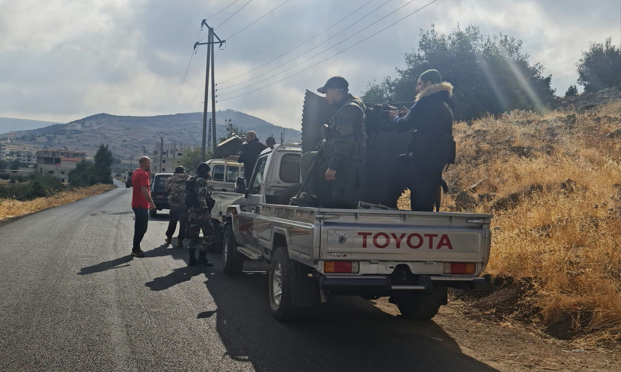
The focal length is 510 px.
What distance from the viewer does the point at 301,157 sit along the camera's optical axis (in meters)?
6.70

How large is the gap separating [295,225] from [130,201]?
3046cm

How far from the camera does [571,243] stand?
6926 millimetres

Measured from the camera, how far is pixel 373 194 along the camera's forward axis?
23.9 ft

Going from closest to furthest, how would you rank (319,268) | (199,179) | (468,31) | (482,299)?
(319,268), (482,299), (199,179), (468,31)

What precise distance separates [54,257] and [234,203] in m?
3.50

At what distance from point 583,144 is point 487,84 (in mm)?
18791

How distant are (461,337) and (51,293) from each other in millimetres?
5018

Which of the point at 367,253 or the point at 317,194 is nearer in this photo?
the point at 367,253

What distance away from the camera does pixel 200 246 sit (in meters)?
9.58

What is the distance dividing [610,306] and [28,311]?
6218 mm

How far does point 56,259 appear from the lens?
915 centimetres

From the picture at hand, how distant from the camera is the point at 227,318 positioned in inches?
226

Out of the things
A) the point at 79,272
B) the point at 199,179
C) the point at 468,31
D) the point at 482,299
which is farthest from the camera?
the point at 468,31

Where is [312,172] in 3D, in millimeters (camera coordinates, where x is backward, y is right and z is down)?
(-6125, 22, -166)

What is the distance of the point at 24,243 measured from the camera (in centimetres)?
1119

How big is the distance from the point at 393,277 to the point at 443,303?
110 cm

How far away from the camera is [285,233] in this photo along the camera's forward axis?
5.51 m

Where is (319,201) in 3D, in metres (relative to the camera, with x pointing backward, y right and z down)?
(-6.04, 0.10, 0.18)

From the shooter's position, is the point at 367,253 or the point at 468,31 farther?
the point at 468,31

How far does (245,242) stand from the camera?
7.82 metres

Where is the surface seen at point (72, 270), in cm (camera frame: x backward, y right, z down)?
(-821, -381, 135)
